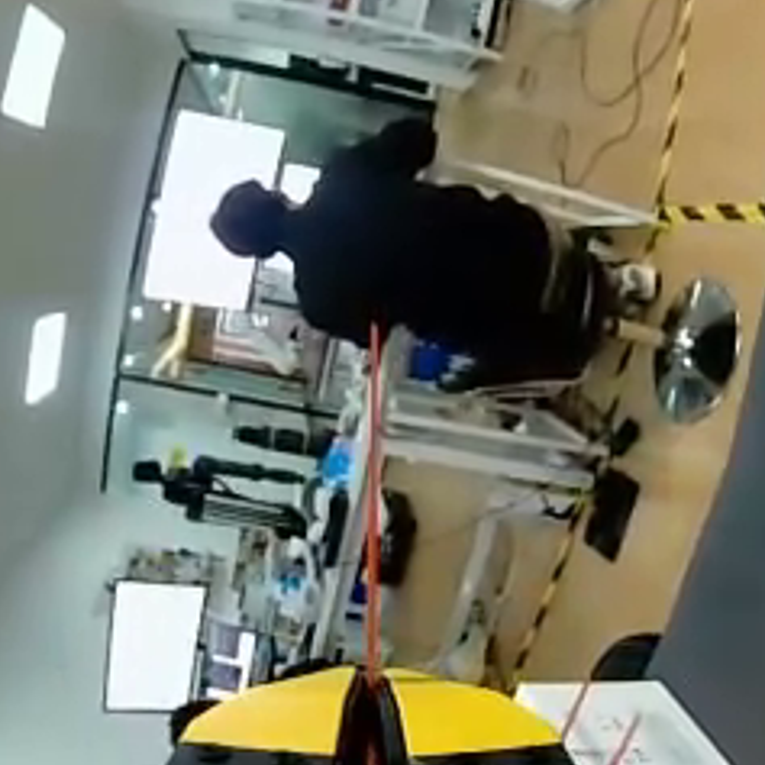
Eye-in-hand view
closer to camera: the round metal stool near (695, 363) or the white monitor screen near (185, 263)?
the round metal stool
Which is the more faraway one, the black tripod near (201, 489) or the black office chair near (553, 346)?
the black tripod
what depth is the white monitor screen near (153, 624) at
about 2.331 m
